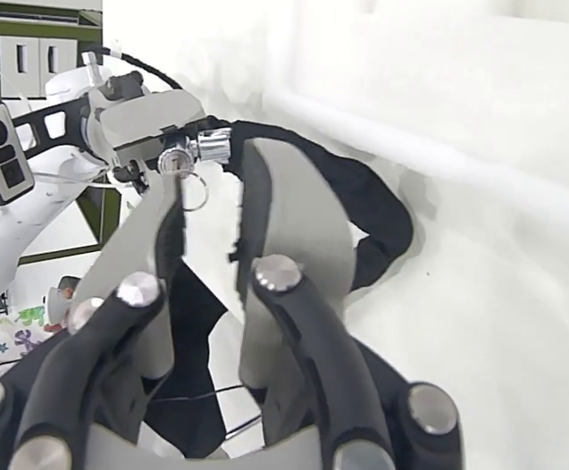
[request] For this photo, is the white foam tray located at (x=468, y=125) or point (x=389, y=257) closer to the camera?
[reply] white foam tray located at (x=468, y=125)
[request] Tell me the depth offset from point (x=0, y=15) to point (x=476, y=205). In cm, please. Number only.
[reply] -62.7
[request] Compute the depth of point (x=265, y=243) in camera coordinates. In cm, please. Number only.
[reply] 10.4
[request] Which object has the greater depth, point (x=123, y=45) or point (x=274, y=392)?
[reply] point (x=123, y=45)
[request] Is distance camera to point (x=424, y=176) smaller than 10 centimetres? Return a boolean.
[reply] false
